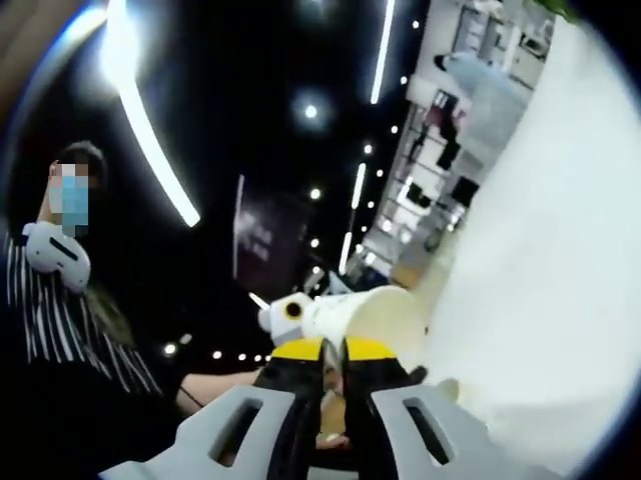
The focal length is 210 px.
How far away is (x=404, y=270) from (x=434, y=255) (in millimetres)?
973

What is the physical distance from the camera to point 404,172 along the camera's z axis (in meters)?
5.562

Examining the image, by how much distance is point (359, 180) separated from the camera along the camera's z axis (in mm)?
4607

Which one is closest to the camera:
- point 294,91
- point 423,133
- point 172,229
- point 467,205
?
point 172,229

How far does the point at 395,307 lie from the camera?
11.6 cm

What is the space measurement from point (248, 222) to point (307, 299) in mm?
648

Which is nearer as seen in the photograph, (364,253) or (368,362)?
(368,362)

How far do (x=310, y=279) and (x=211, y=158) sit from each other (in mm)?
4406

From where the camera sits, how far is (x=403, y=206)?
5693mm

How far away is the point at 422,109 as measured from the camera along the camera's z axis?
4.439 m

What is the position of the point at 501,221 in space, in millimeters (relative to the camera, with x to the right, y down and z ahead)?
(526, -69, 504)

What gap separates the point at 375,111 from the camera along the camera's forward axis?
11.983ft

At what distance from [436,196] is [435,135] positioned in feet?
5.588

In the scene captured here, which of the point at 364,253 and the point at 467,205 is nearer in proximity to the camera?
the point at 467,205

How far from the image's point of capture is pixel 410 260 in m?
5.275

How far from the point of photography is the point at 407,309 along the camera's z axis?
0.118m

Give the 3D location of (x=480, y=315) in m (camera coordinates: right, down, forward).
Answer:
(0.331, 0.160, 0.370)
